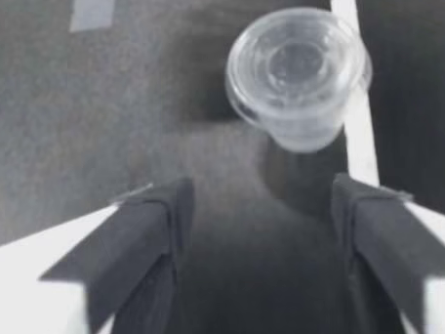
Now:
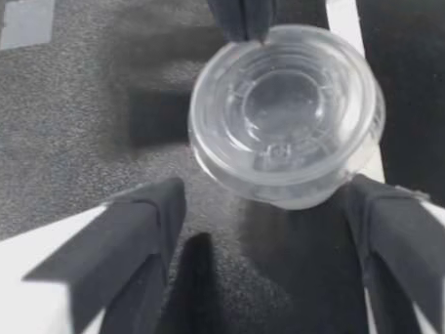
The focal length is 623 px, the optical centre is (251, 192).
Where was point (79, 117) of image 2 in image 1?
[134, 83]
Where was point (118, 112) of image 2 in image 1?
[165, 80]
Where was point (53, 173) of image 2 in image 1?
[113, 124]
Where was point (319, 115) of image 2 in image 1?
[322, 72]
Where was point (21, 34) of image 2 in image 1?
[88, 20]
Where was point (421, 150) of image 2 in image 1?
[400, 111]
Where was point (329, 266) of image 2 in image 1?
[327, 193]
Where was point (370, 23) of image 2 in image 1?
[365, 17]
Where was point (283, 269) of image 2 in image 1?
[292, 195]
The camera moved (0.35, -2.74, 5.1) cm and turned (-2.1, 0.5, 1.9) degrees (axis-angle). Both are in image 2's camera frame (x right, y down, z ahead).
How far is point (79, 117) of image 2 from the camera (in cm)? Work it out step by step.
Same point in image 1: (134, 83)
Lens distortion: small
Corrected for the turn = (134, 83) rotated by (2.1, -0.5, -1.9) degrees = (124, 63)
Parallax in y = 63 - 117 = -54 px
Pixels from centre = 63 - 192 = -129 px
Depth = (focal length * move down - pixels from centre * move ahead) / parallax = (623 * (-2.74) - (-129) * 5.1) / (-54) = (-1707.02 - (-657.9)) / (-54) = -1049.12 / (-54) = 19.4 cm
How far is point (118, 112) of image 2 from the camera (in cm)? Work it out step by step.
Same point in image 1: (165, 80)
Lens distortion: small
Corrected for the turn = (165, 80) rotated by (2.1, -0.5, -1.9) degrees = (155, 59)
Parallax in y = 59 - 112 = -53 px
Pixels from centre = 59 - 192 = -133 px
Depth = (focal length * move down - pixels from centre * move ahead) / parallax = (623 * (-2.74) - (-133) * 5.1) / (-53) = (-1707.02 - (-678.3)) / (-53) = -1028.72 / (-53) = 19.4 cm
